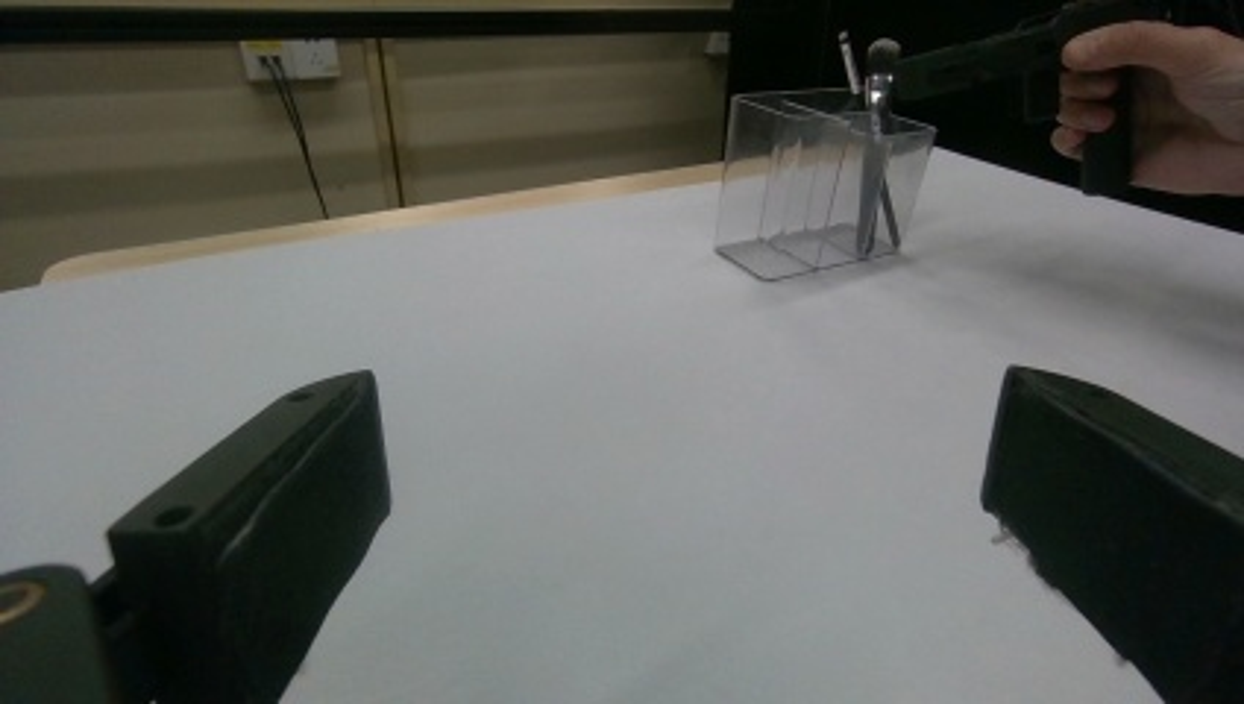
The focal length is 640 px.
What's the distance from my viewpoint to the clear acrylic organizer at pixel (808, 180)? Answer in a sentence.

The clear acrylic organizer at pixel (808, 180) is at a depth of 36.6 cm.

